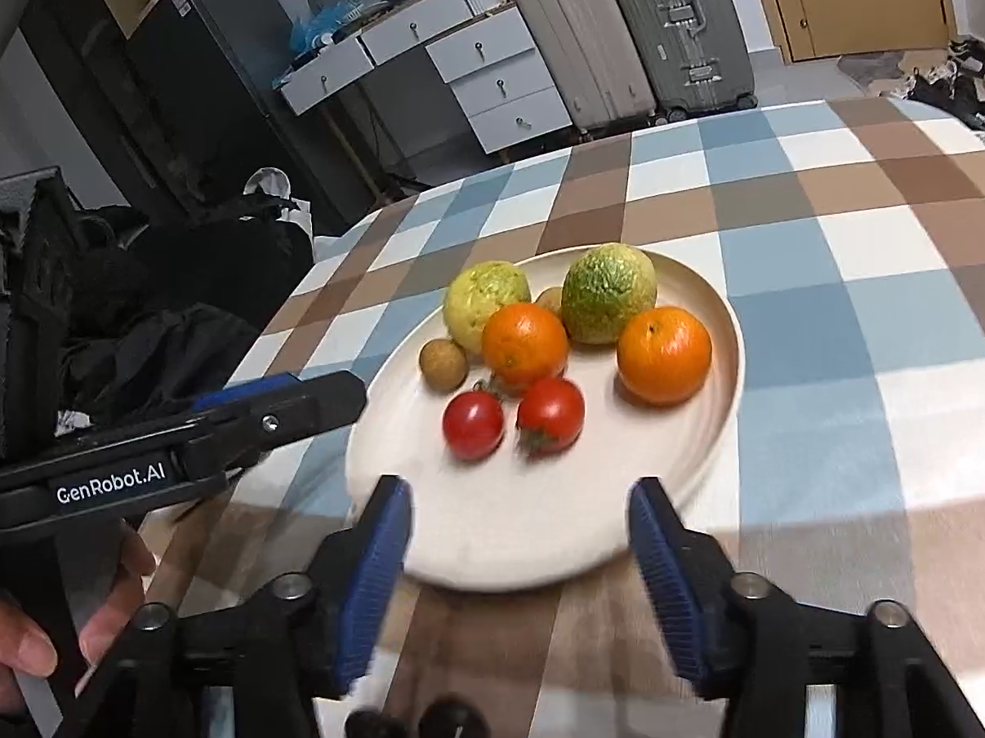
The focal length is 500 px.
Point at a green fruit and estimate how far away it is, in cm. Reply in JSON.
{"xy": [611, 284], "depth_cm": 22.3}
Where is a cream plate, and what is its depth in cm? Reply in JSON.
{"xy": [502, 523], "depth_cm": 20.5}
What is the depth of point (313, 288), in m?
0.519
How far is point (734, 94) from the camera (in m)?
1.353
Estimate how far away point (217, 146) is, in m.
1.814
